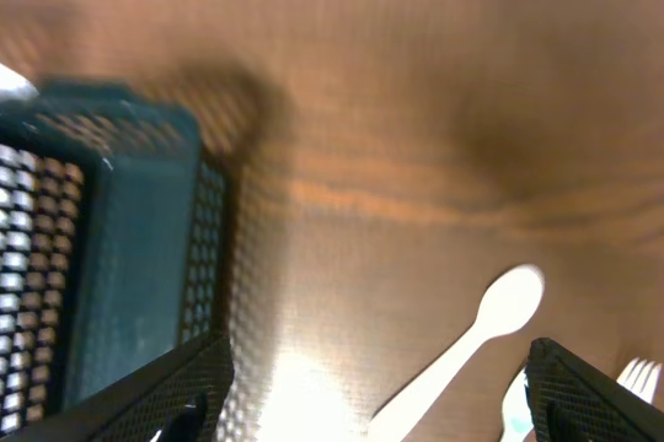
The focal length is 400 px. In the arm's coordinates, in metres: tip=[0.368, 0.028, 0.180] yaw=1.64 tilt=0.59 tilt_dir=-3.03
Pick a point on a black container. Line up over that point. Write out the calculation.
Black container: at (98, 247)
Going straight down, the gripper lands at: (385, 311)
Offset right in the picture ≈ -0.206 m
Offset up in the picture ≈ 0.043 m
Picture right, in the arm's axes = (cos(yaw), sin(yaw)) = (cos(1.64), sin(1.64)) = (-0.069, 0.998)
Picture up, in the arm's axes = (-sin(yaw), cos(yaw)) = (-0.998, -0.069)
Move = offset right × picture right + offset up × picture up = -0.206 × (-0.069, 0.998) + 0.043 × (-0.998, -0.069) = (-0.029, -0.209) m
Target = tip + move = (0.368, 0.028) + (-0.029, -0.209) = (0.339, -0.181) m
Distance to move = √((-0.029)² + (-0.209)²) = 0.211 m
Lined up before the move (within 0.02 m)? 0.211 ≥ 0.02, so no
